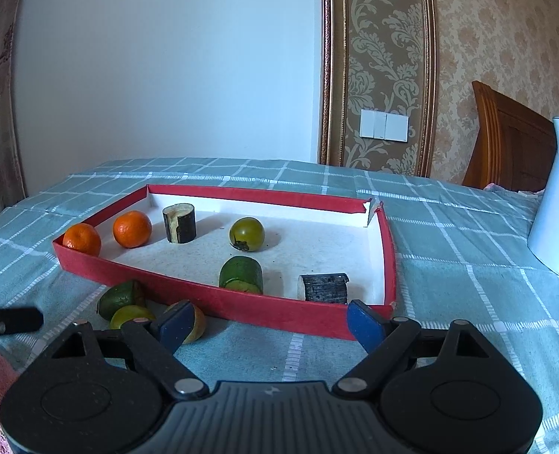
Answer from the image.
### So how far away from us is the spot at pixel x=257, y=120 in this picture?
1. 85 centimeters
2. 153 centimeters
1

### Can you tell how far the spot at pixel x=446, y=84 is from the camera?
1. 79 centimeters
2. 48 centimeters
1

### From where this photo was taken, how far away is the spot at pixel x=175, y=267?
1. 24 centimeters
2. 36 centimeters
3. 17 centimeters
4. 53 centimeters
1

